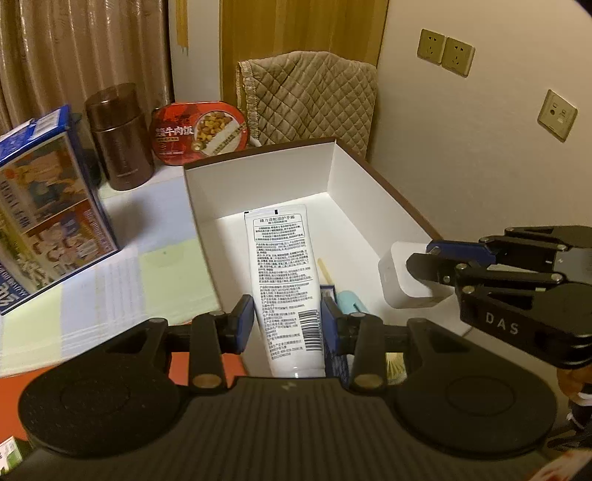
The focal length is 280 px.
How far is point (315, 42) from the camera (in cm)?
58.3
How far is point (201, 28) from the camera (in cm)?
56.0
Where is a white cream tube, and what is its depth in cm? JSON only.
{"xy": [284, 279], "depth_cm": 15.7}
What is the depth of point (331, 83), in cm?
63.4
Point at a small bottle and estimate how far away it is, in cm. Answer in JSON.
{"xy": [115, 117], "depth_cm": 38.2}
